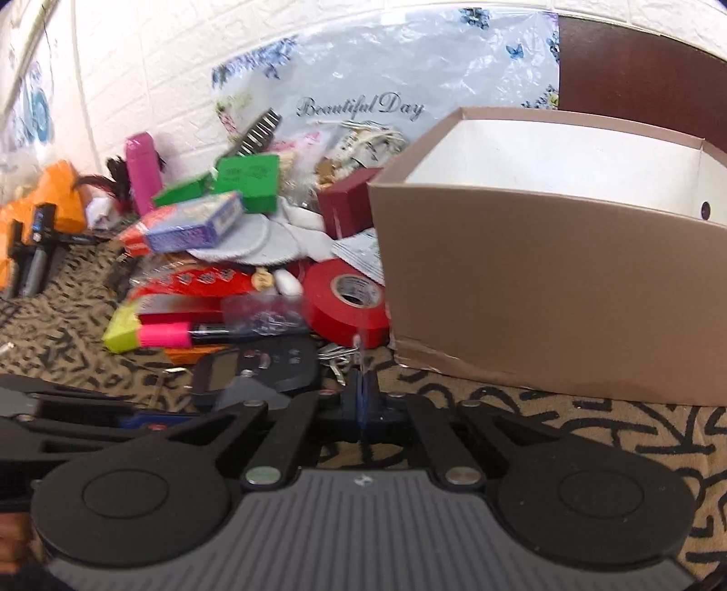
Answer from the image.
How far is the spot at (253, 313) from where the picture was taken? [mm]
205 millimetres.
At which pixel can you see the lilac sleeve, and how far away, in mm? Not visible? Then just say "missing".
missing
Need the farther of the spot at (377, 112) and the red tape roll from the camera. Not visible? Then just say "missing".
the spot at (377, 112)
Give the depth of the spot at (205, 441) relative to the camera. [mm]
71 millimetres or so.
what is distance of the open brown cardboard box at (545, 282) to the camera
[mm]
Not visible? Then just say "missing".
I'd estimate 125 millimetres.
